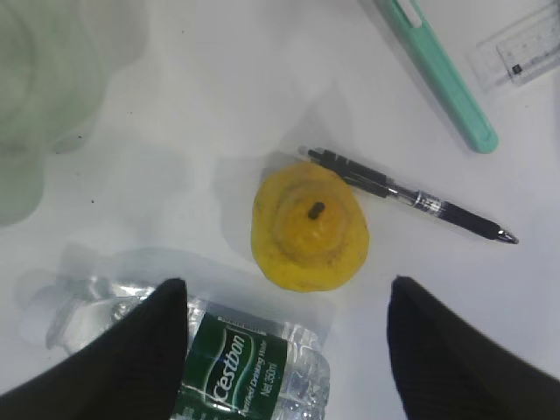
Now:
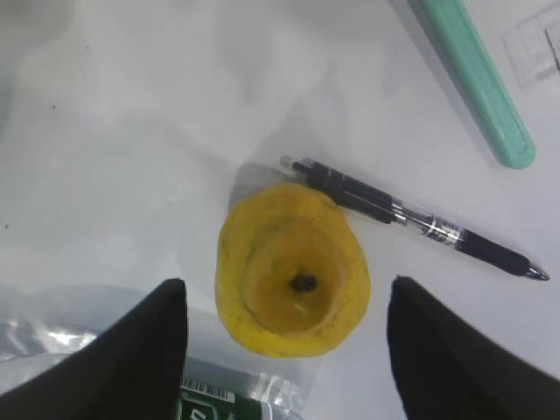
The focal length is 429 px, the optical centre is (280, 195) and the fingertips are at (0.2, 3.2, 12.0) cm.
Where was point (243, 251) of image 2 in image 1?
[273, 206]
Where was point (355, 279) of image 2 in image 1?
[356, 226]
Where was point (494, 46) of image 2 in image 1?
[460, 61]
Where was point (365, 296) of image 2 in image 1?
[364, 243]
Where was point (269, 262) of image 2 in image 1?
[292, 210]
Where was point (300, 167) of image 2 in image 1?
[313, 153]
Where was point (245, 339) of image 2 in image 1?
[275, 272]
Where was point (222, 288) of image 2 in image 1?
[257, 236]
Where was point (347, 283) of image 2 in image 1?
[350, 226]
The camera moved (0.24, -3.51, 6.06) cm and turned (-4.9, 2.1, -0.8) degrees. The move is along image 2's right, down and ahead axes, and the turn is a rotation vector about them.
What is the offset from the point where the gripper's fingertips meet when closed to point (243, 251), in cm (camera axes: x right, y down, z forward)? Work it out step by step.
Match in image 1: (273, 206)
Lens distortion: small
With the camera's turn undone = (273, 206) rotated by (4.9, -2.1, 0.8) degrees = (257, 169)
Shift in y = 169 − 251 = -82 px
Pixels from centre = 169 − 195 = -26 px
Depth = (focal length × move down − pixels from centre × move ahead) / shift = (429 × (-3.51) − (-26) × 6.06) / (-82) = (-1505.79 − (-157.56)) / (-82) = -1348.23 / (-82) = 16.4 cm
Right of the camera = (x − centre x) × depth / focal length = (243 − 280) × 16.4 / 429 = -1.4 cm
Down from the camera = (y − centre y) × depth / focal length = (251 − 195) × 16.4 / 429 = 2.1 cm
Offset = (right, down, depth) − fingertips = (-1.4, 2.1, 16.4) − (0.2, 3.2, 12.0) = (-1.6, -1.1, 4.4) cm
If I closed now, would that point be between the fingertips? no
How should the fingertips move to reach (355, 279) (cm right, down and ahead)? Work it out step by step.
Match in image 1: (356, 226)
Lens distortion: small
With the camera's turn undone = (356, 226) rotated by (4.9, -2.1, 0.8) degrees = (340, 190)
Shift in y = 190 − 279 = -89 px
Pixels from centre = 190 − 195 = -5 px
Depth = (focal length × move down − pixels from centre × move ahead) / shift = (429 × (-3.51) − (-5) × 6.06) / (-89) = (-1505.79 − (-30.3)) / (-89) = -1475.49 / (-89) = 16.6 cm
Right of the camera = (x − centre x) × depth / focal length = (355 − 280) × 16.6 / 429 = 2.9 cm
Down from the camera = (y − centre y) × depth / focal length = (279 − 195) × 16.6 / 429 = 3.3 cm
Offset = (right, down, depth) − fingertips = (2.9, 3.3, 16.6) − (0.2, 3.2, 12.0) = (2.7, 0.1, 4.6) cm
If I closed now, would that point be between the fingertips? no
